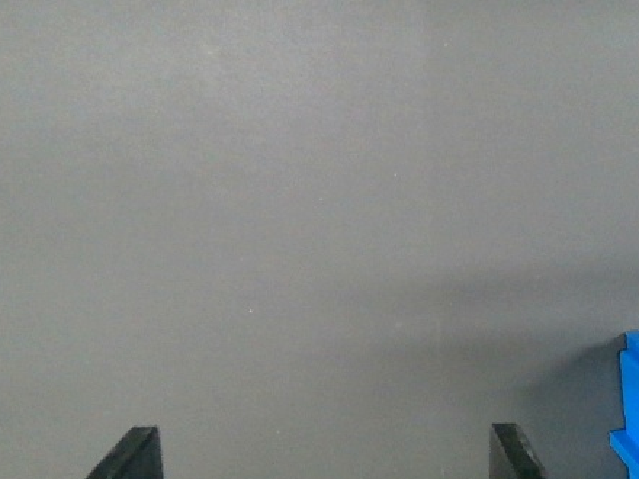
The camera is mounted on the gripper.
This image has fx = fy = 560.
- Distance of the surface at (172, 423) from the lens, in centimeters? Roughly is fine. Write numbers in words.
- sixty-four centimetres
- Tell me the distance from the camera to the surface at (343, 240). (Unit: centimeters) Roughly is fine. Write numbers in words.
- fifty-nine centimetres
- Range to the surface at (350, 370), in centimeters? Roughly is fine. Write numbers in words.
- sixty-two centimetres
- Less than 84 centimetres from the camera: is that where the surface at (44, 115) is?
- yes
